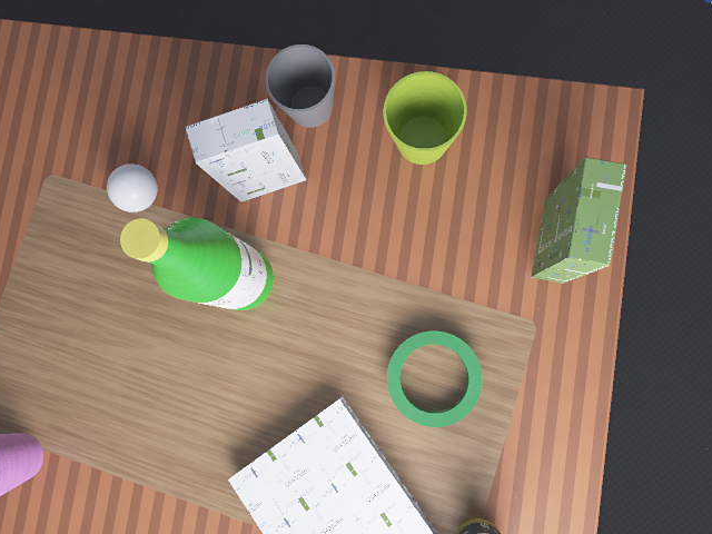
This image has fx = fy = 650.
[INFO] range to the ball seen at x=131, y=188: 741 millimeters
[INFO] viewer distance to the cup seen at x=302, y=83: 784 millimeters
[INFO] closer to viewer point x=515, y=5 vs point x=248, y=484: Point x=248, y=484
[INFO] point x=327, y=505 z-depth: 702 millimeters
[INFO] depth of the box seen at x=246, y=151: 628 millimeters
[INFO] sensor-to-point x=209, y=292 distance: 581 millimeters
